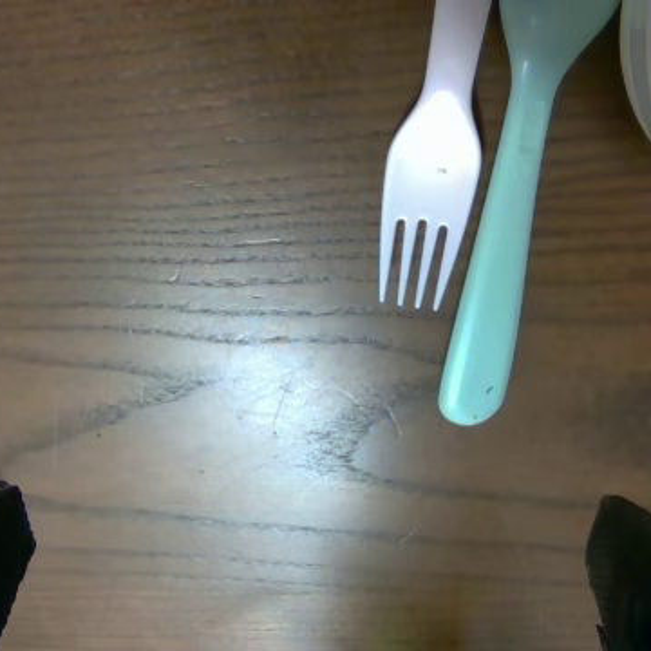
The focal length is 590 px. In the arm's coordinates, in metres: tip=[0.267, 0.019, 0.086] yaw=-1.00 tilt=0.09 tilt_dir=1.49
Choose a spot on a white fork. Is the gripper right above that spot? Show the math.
White fork: pixel (436, 147)
Going straight down, the gripper lands at: (324, 319)
Gap right in the picture ≈ 0.029 m
Gap up in the picture ≈ 0.054 m
Picture right, in the arm's axes = (cos(yaw), sin(yaw)) = (cos(-1.00), sin(-1.00)) = (0.540, -0.841)
Picture up, in the arm's axes = (-sin(yaw), cos(yaw)) = (0.841, 0.540)
Move = gap right * picture right + gap up * picture up = 0.029 * (0.540, -0.841) + 0.054 * (0.841, 0.540) = (0.061, 0.005) m
Target = tip + move = (0.267, 0.019) + (0.061, 0.005) = (0.328, 0.024) m
Length of the move = sqrt(0.061^2 + 0.005^2) = 0.061 m
Lined up (within 0.02 m)? 0.061 >= 0.02, so no
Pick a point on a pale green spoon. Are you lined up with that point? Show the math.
Pale green spoon: pixel (552, 28)
Going straight down, the gripper lands at: (324, 319)
Gap right in the picture ≈ 0.056 m
Gap up in the picture ≈ 0.083 m
Picture right, in the arm's axes = (cos(yaw), sin(yaw)) = (cos(-1.00), sin(-1.00)) = (0.540, -0.841)
Picture up, in the arm's axes = (-sin(yaw), cos(yaw)) = (0.841, 0.540)
Move = gap right * picture right + gap up * picture up = 0.056 * (0.540, -0.841) + 0.083 * (0.841, 0.540) = (0.100, -0.002) m
Target = tip + move = (0.267, 0.019) + (0.100, -0.002) = (0.367, 0.017) m
Length of the move = sqrt(0.100^2 + (-0.002)^2) = 0.100 m
Lined up (within 0.02 m)? 0.100 >= 0.02, so no
